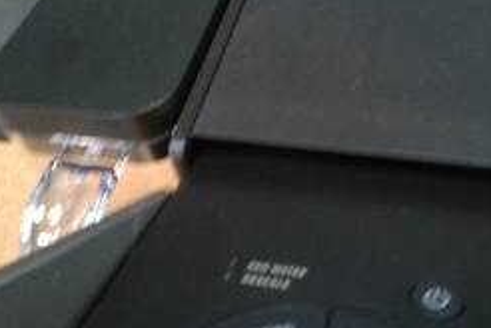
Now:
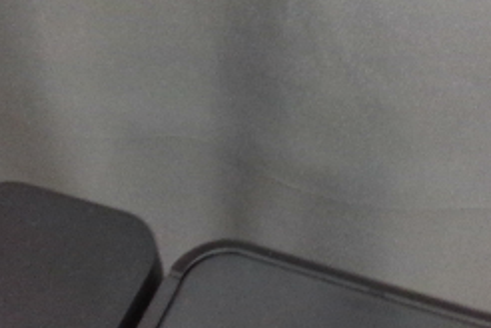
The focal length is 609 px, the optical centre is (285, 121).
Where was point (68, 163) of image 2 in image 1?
hidden
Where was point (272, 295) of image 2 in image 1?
out of view
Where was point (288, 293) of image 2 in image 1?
out of view
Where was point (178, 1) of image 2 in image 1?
out of view
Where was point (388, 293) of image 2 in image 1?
out of view
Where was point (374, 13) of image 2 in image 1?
out of view
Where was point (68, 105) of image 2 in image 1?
out of view
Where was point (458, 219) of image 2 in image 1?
out of view
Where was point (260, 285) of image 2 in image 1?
out of view
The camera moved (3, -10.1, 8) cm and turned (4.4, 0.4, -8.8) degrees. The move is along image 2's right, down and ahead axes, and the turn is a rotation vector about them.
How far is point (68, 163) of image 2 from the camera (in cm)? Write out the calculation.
Same point in image 1: hidden, so can't triangulate
Depth ≈ 42.3 cm
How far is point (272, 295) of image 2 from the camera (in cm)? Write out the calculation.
Same point in image 1: out of view, so can't triangulate
Depth ≈ 18.8 cm
